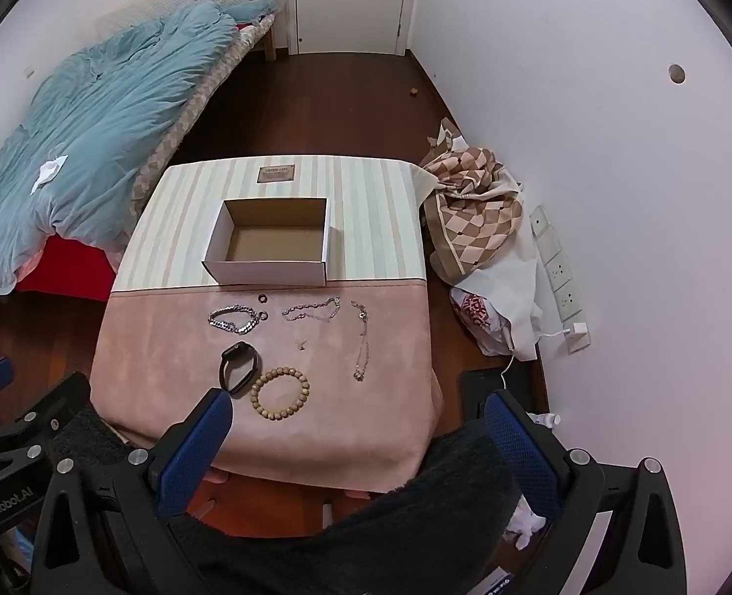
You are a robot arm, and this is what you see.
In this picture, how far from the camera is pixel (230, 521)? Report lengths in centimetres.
About 61.8 cm.
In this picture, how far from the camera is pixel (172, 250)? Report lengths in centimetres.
About 47.1 cm.
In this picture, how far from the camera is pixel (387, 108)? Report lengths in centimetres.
About 147.4 cm.
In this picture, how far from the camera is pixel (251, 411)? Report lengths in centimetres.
About 37.4 cm.
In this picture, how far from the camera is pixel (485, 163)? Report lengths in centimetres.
About 88.6 cm.
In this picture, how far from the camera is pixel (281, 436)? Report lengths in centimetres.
About 36.4 cm.
